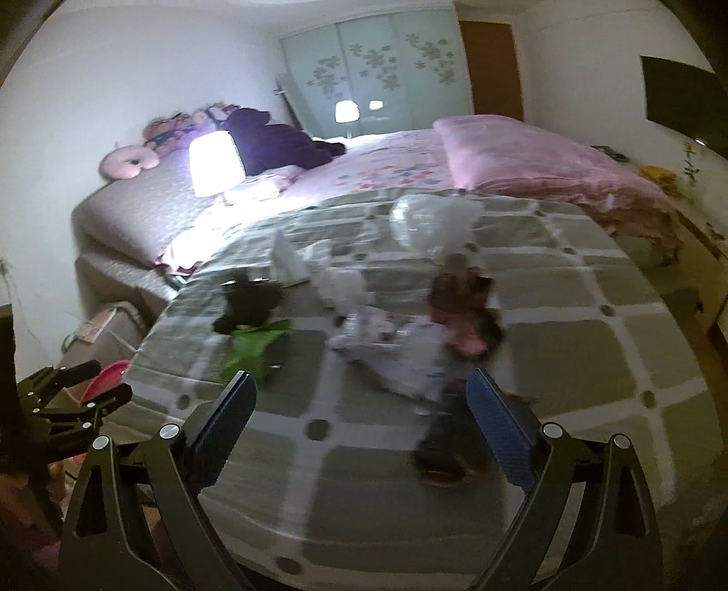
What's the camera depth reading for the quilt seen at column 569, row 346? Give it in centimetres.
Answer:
17.3
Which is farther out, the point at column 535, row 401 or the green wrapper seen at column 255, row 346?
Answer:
green wrapper seen at column 255, row 346
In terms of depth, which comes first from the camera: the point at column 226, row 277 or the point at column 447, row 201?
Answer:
point at column 447, row 201
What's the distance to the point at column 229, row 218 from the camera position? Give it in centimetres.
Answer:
98.9
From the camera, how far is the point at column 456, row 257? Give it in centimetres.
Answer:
27.8
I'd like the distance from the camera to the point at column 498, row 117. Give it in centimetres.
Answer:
154.0
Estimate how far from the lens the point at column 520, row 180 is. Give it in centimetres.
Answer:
56.7
